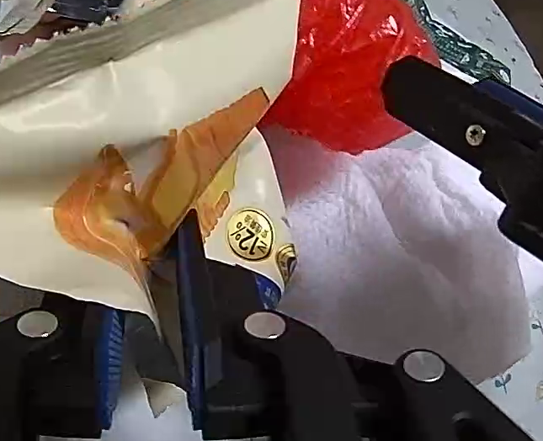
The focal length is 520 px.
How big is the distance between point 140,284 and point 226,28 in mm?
54

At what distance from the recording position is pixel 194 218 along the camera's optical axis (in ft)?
0.361

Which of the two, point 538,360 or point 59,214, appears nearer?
point 59,214

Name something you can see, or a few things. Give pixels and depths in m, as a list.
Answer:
- cream snack bag [99,108]: 0.083 m

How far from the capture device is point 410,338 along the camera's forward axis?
234 mm

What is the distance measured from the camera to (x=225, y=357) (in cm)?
8.4

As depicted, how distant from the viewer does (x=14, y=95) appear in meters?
0.076

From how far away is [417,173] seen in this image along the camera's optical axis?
9.69 inches

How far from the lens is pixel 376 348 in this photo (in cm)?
22.6

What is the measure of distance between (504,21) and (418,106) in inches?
17.36

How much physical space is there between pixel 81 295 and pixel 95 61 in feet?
0.134

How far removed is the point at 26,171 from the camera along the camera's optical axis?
0.081 m

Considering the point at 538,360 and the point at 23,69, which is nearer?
the point at 23,69

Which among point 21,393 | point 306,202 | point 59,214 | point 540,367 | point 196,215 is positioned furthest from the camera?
point 540,367

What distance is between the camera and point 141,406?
0.181m

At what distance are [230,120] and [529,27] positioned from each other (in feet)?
2.405

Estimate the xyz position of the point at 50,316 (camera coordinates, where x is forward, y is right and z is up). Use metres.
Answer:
(0.082, -0.036, -0.018)

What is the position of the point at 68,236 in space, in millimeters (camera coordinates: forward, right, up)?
(89, -36, -4)
